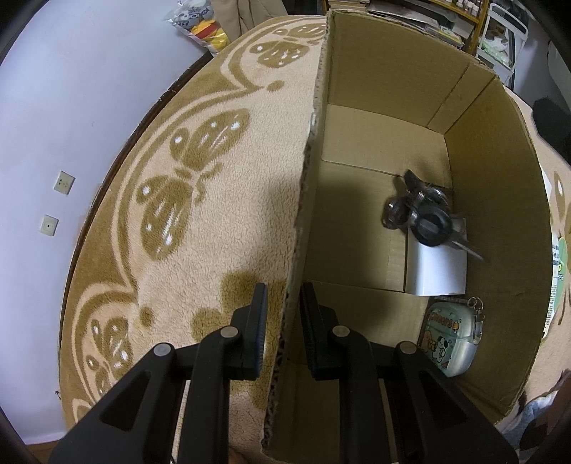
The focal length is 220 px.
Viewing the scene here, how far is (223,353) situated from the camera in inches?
2.57

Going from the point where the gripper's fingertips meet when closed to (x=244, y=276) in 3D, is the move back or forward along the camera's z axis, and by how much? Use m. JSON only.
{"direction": "forward", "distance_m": 0.048}

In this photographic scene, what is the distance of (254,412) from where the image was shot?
0.478 ft

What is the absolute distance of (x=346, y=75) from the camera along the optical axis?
0.144 m

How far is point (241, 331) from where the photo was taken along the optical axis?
0.077 meters

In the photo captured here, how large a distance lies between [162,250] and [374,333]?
0.697 ft

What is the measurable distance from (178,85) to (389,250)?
3.899 feet

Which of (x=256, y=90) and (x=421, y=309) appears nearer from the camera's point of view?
(x=421, y=309)

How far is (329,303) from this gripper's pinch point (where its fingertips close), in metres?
0.044

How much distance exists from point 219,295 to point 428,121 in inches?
10.21

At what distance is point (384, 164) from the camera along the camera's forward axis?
0.169 metres

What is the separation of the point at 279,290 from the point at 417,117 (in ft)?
0.684

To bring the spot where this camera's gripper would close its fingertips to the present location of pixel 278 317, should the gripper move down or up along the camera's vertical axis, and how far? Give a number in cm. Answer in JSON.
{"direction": "down", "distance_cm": 3.1}

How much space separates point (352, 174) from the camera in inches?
6.70

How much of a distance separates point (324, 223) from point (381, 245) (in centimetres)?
4.8

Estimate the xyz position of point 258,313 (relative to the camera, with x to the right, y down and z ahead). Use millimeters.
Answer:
(-10, 34, 88)

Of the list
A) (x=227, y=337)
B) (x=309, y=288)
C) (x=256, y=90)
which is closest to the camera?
(x=227, y=337)

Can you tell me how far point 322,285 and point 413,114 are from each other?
0.182 metres

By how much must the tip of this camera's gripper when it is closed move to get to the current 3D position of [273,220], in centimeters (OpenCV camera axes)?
(-0.8, -4.6, 5.5)

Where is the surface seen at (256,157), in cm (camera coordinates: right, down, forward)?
(-2.6, -7.3, 20.4)

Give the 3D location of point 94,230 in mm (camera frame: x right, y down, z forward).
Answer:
(-283, -4, 241)

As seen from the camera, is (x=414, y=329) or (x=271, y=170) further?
(x=271, y=170)

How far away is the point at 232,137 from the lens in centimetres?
21.9

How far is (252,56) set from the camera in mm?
264

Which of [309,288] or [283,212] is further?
[283,212]

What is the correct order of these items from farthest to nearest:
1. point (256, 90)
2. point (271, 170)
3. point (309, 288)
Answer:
point (256, 90) > point (271, 170) > point (309, 288)

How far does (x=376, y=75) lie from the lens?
5.28 inches
